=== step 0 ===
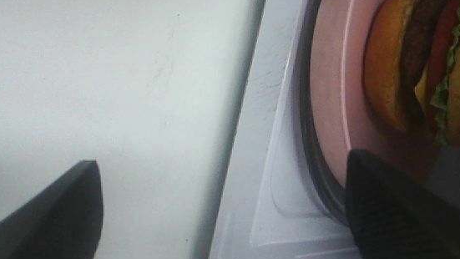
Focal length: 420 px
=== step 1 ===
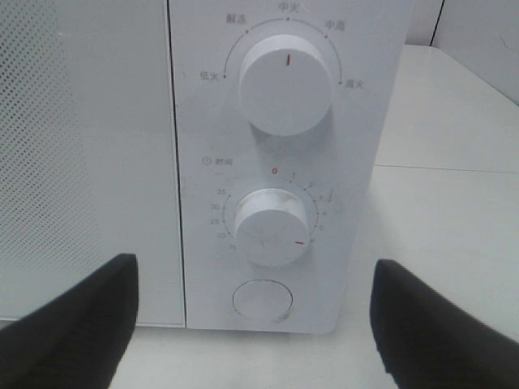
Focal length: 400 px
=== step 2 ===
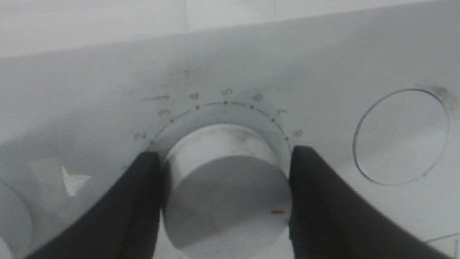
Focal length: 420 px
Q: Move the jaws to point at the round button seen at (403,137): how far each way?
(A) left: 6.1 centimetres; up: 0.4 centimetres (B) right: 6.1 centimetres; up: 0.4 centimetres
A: B
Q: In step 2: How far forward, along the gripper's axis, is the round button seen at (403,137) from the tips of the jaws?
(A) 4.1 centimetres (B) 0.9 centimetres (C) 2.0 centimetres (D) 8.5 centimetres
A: C
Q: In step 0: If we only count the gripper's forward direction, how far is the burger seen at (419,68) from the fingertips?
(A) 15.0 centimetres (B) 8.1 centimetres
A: A
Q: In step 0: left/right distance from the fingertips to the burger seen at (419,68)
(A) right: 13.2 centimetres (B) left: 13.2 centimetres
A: A
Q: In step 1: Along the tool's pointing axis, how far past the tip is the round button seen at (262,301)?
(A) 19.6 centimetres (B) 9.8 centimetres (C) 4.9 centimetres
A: B
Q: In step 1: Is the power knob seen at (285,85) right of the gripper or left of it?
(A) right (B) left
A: A
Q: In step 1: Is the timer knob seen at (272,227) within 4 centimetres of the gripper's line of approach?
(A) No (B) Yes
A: B
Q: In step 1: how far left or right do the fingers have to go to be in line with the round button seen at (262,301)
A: right: 0.4 centimetres
